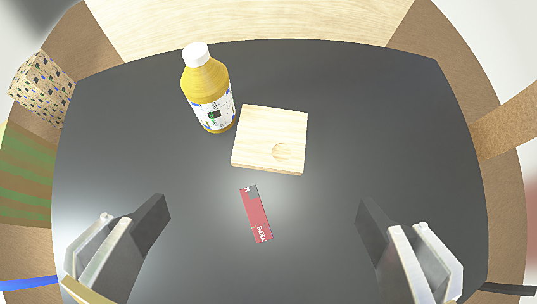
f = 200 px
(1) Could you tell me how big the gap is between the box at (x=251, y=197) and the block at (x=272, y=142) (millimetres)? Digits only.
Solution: 31
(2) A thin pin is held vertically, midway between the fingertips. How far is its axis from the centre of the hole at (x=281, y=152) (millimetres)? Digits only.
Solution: 99
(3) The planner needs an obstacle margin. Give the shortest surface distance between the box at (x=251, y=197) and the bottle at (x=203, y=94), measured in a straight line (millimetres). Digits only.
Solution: 109
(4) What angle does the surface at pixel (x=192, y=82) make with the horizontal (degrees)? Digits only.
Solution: 59
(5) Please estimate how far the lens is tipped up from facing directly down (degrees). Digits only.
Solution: 18
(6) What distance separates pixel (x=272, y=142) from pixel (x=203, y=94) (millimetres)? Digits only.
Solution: 131
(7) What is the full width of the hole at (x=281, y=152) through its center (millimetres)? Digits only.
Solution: 31
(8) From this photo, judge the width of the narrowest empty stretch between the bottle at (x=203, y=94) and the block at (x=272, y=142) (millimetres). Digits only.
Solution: 10
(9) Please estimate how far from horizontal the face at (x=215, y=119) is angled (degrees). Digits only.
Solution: 90
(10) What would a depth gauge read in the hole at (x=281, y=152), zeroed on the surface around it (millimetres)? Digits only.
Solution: 5
